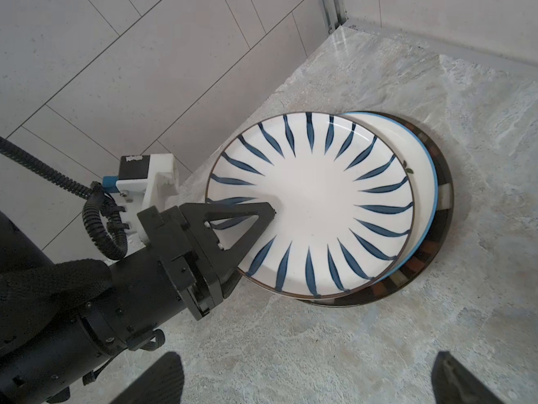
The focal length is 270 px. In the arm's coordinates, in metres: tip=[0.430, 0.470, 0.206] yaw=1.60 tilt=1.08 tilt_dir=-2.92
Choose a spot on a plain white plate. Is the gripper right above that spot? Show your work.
Plain white plate: pixel (397, 136)
Going straight down, the gripper lands at: (367, 388)
Gap right in the image ≈ 0.068 m
Gap up in the image ≈ 0.216 m
Image right, in the arm's axes = (cos(yaw), sin(yaw)) = (cos(1.60), sin(1.60)) = (-0.029, 1.000)
Image up, in the arm's axes = (-sin(yaw), cos(yaw)) = (-1.000, -0.029)
Move = gap right × image right + gap up × image up = 0.068 × (-0.029, 1.000) + 0.216 × (-1.000, -0.029) = (-0.218, 0.062) m
New position = tip + move = (0.430, 0.470) + (-0.218, 0.062) = (0.212, 0.532) m
Length of the move = √((-0.218)² + 0.062²) = 0.227 m
Lined up (within 0.02 m)? 0.227 ≥ 0.02, so no
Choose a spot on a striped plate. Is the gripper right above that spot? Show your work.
Striped plate: pixel (310, 163)
Going straight down, the gripper lands at: (367, 388)
Gap right in the image ≈ -0.027 m
Gap up in the image ≈ 0.196 m
Image right, in the arm's axes = (cos(yaw), sin(yaw)) = (cos(1.60), sin(1.60)) = (-0.029, 1.000)
Image up, in the arm's axes = (-sin(yaw), cos(yaw)) = (-1.000, -0.029)
Move = gap right × image right + gap up × image up = -0.027 × (-0.029, 1.000) + 0.196 × (-1.000, -0.029) = (-0.195, -0.033) m
New position = tip + move = (0.430, 0.470) + (-0.195, -0.033) = (0.235, 0.437) m
Length of the move = √((-0.195)² + (-0.033)²) = 0.198 m
Lined up (within 0.02 m)? 0.198 ≥ 0.02, so no
